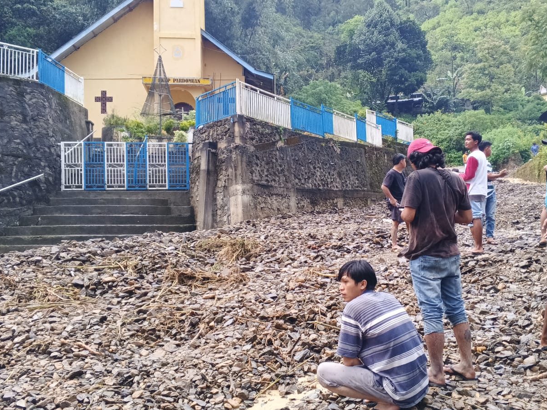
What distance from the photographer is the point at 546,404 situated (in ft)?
9.88

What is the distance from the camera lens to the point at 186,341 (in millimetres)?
4987

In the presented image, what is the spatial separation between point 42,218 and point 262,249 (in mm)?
6668

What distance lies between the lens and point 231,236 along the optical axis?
9411mm

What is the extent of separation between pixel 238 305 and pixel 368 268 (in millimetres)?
2806

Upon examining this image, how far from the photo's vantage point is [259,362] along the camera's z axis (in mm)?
4294

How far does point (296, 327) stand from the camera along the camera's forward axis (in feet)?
15.8

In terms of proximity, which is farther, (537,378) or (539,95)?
(539,95)

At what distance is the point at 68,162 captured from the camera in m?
13.8

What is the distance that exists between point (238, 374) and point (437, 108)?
125 feet

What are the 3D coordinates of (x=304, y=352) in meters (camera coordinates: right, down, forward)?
(0.28, 1.29, 4.30)

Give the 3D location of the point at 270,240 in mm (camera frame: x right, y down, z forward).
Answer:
(-41, 662, 9255)

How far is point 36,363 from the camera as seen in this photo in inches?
185

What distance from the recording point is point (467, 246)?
7.23m

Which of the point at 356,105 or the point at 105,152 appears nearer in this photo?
the point at 105,152

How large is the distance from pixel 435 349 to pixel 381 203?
539 inches

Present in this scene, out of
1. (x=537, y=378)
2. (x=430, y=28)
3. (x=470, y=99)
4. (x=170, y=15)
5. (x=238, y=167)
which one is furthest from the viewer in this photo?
(x=430, y=28)

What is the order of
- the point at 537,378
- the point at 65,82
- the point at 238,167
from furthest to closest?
the point at 65,82 > the point at 238,167 > the point at 537,378

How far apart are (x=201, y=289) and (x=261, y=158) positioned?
6383 mm

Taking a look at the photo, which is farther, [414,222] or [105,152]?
[105,152]

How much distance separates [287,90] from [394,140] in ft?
40.8

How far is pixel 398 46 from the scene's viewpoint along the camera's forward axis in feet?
118

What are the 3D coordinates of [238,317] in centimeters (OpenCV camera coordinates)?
(-36, 117, 517)
